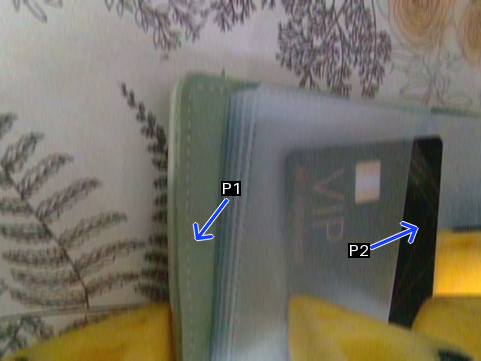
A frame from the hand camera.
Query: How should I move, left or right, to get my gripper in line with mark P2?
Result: right
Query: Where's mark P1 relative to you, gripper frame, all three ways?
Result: left: 0.8 cm, up: 2.1 cm, forward: 0.4 cm
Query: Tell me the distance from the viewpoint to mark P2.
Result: 11.6 cm
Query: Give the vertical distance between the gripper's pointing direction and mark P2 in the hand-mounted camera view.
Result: up: 0.8 cm
